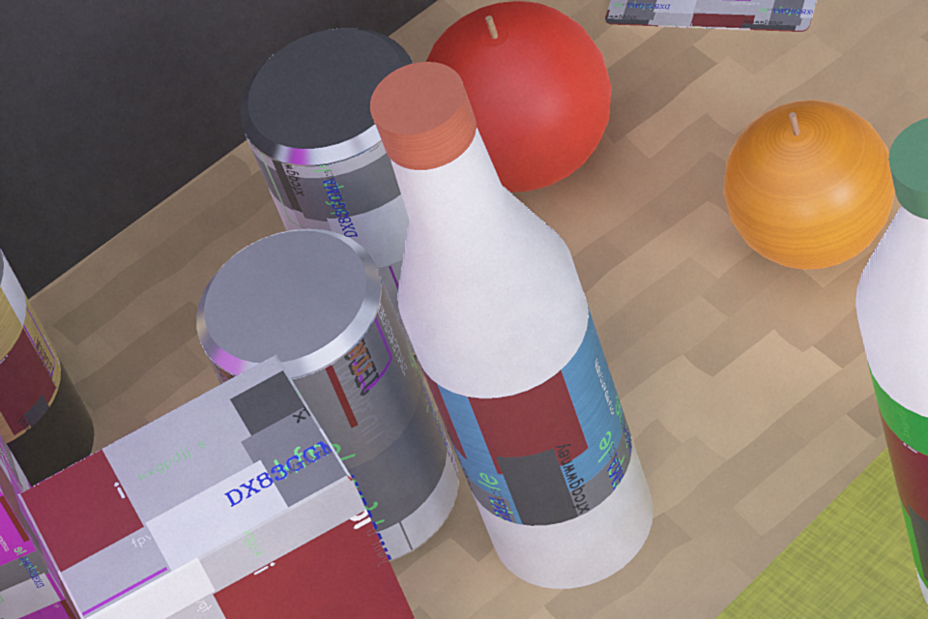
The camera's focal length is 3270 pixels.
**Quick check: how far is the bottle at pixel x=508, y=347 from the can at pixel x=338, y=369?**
2.9 inches

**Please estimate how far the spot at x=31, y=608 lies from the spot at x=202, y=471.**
5.0 inches

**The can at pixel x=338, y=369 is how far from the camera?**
43.7 inches

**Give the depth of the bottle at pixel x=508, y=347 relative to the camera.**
41.9 inches

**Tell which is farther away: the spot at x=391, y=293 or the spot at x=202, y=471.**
The spot at x=391, y=293

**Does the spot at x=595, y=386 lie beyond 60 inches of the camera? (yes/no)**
No

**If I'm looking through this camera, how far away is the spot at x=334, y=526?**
40.9 inches

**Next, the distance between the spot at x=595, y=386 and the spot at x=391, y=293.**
5.4 inches

